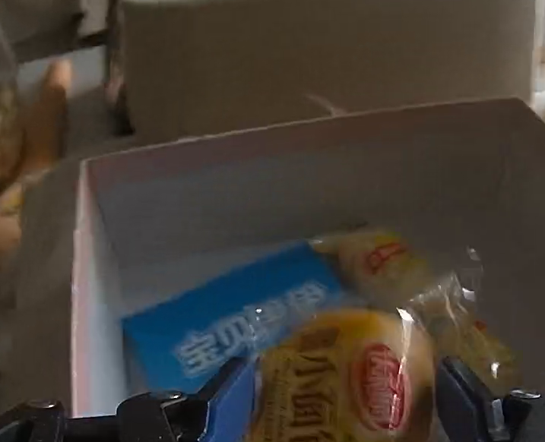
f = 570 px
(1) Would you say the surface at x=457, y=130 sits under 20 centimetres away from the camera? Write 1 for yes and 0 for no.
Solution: 0
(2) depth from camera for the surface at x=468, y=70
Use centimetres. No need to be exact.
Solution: 29 centimetres.
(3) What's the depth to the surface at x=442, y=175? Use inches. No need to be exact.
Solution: 10 inches from the camera.
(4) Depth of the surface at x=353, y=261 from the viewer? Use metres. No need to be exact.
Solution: That's 0.24 metres.
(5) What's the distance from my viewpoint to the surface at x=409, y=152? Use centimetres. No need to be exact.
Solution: The surface at x=409, y=152 sits about 25 centimetres away.
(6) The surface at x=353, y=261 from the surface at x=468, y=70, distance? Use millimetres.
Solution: 133 millimetres
